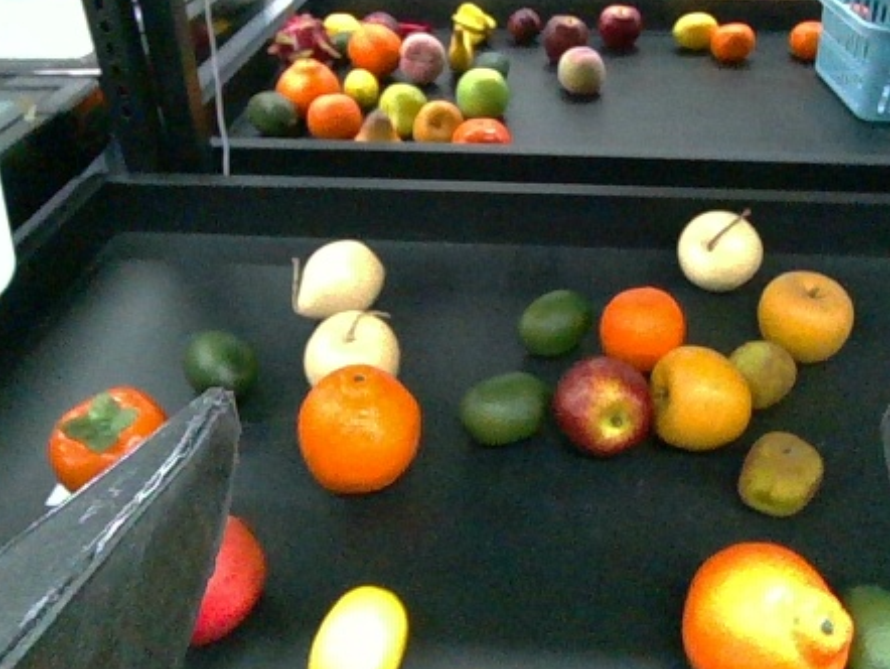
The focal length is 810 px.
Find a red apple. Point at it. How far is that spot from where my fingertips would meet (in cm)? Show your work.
Where the fingertips would meet: pixel (554, 421), depth ≈ 10.0 cm
Red apple: pixel (603, 406), depth ≈ 66.6 cm
Forward = object depth − fingertip depth = 66.6 − 10.0 = 56.6 cm
Right of the fingertips ≈ 8.4 cm
Down from the fingertips ≈ 11.4 cm
Total distance = √(forward² + right² + down²) = √(56.6² + 8.4² + 11.4²) = 58.3 cm
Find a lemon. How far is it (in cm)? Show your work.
Position in the image: (357, 651)
Opposite edges: (309, 650), (405, 650)
Apparent size = 405 − 309 = 96 px
True size ≈ 6.1 cm
Distance = focal length × true size ÷ apparent size = 810 × 6.1 ÷ 96 = 51.5 cm
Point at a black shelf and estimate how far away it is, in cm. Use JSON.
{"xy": [512, 545], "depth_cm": 61.0}
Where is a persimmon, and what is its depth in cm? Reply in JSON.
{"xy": [105, 434], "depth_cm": 61.0}
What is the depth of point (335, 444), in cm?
61.5
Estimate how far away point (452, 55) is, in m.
1.666
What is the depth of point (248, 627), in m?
0.551
